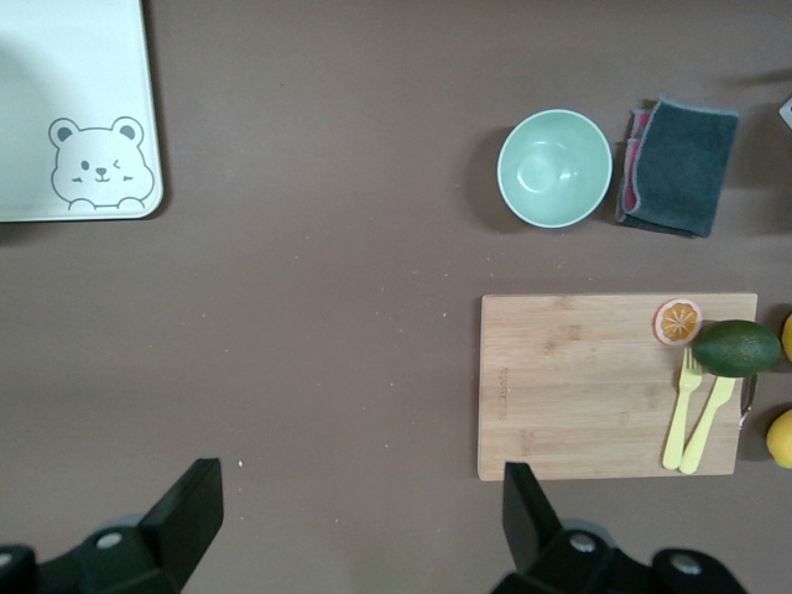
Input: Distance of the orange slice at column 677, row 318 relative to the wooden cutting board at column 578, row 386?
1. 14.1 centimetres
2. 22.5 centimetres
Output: 1.
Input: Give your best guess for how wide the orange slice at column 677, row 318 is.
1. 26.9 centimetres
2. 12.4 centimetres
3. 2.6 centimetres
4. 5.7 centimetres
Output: 4.
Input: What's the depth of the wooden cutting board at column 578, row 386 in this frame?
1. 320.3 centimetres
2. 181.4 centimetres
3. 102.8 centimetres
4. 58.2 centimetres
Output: 4.
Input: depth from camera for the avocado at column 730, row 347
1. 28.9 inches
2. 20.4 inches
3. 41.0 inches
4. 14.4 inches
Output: 2.
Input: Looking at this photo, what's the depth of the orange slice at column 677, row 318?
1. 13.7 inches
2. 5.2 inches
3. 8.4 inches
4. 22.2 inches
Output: 4.
